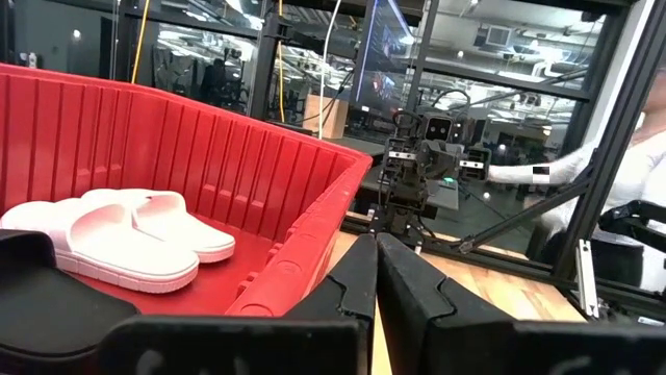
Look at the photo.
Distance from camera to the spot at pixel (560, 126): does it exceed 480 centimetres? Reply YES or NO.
NO
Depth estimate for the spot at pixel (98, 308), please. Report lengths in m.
Around 0.287 metres.
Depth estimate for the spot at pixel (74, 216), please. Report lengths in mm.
Approximately 363 millimetres.
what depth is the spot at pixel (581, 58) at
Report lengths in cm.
About 311.1 centimetres from the camera.
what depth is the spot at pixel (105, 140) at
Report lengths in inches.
That's 21.1 inches.
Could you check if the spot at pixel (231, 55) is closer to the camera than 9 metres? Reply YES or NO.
YES
